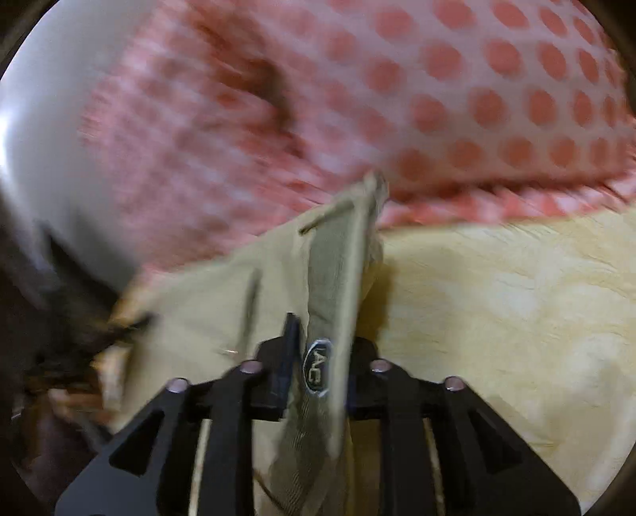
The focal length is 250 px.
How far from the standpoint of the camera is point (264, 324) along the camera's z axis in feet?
0.556

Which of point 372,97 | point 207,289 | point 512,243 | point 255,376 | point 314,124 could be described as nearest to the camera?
point 255,376

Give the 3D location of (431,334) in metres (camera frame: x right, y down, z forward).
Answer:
(0.065, 0.042, 0.122)

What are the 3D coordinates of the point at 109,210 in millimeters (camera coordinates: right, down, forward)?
(-659, -159, 566)

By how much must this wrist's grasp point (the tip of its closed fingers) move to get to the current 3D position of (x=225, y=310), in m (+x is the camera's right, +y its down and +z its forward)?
(-0.083, 0.008, 0.078)

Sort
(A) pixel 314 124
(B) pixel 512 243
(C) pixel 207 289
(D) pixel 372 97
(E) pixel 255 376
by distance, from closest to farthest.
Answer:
(E) pixel 255 376 → (B) pixel 512 243 → (D) pixel 372 97 → (A) pixel 314 124 → (C) pixel 207 289

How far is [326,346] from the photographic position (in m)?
0.089

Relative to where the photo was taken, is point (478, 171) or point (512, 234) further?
point (478, 171)

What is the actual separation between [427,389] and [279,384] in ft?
0.169

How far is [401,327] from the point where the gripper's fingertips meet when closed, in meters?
0.050

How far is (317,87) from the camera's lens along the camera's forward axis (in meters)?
0.166

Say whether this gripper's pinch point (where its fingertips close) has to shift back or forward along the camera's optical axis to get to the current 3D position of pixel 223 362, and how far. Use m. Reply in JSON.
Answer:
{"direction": "forward", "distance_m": 0.035}

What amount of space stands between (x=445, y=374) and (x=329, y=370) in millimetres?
68

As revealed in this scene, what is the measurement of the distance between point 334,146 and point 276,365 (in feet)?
0.587

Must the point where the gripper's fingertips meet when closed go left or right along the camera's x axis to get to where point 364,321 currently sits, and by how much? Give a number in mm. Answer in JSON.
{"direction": "right", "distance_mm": 30}

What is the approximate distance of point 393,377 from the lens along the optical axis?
7.3cm

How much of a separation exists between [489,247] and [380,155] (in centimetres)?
10.7

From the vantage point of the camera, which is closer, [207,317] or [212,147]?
[207,317]

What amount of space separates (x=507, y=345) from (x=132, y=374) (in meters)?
0.391

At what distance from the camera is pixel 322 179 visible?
0.232m

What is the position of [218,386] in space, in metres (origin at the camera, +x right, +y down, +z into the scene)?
(-0.032, 0.042, 0.069)

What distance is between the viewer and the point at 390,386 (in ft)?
0.225

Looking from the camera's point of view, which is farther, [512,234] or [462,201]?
[462,201]

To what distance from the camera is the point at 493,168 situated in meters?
0.143

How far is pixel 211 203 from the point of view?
0.936ft

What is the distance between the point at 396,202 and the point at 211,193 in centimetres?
21.9

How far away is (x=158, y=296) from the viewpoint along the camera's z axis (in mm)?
349
